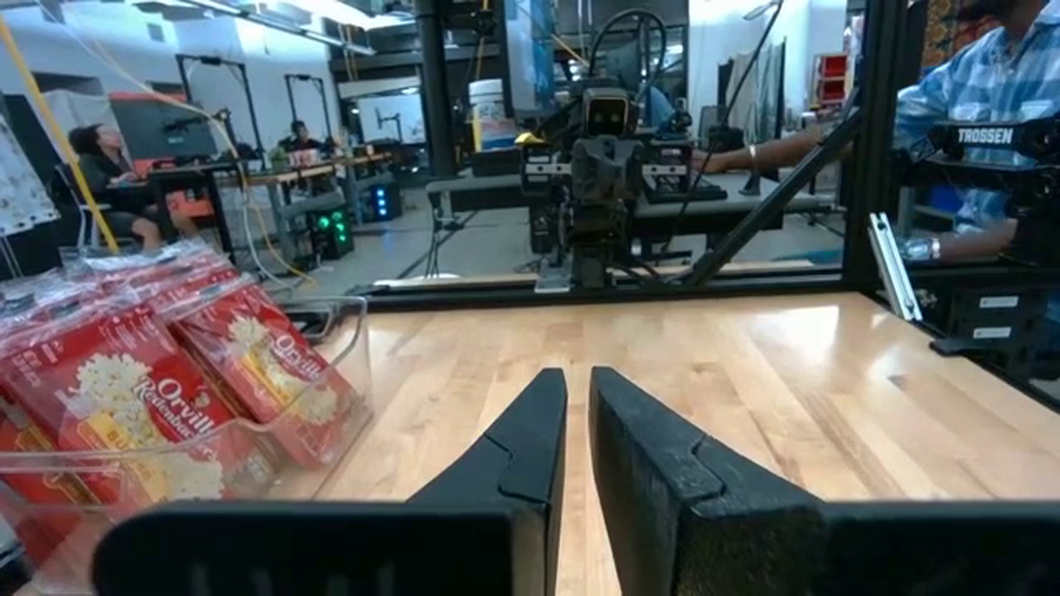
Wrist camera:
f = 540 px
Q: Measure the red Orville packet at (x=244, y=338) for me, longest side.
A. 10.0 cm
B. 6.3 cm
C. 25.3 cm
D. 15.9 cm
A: D.
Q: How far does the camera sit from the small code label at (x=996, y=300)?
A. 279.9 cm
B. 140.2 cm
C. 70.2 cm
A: C.
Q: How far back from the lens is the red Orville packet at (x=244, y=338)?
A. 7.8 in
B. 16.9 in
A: B.
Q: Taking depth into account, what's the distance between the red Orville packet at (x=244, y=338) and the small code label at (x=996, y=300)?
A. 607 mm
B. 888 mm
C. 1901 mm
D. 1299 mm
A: B.
